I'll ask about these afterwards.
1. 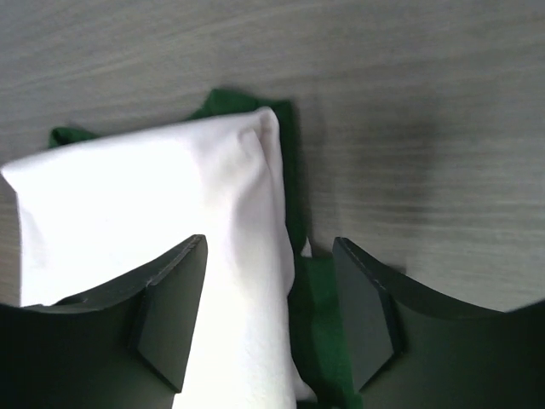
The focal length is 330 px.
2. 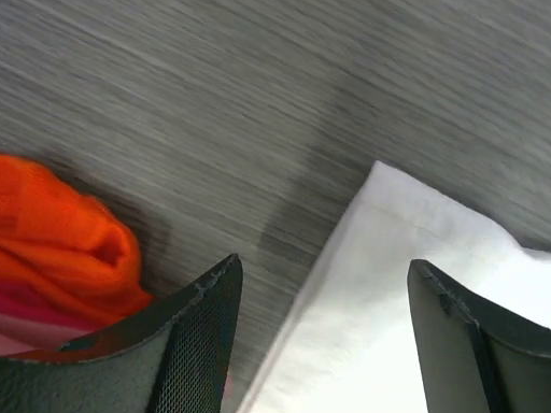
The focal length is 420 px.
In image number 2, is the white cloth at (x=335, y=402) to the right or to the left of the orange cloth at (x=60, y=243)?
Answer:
right
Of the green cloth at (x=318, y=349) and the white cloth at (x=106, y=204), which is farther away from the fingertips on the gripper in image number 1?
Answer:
white cloth
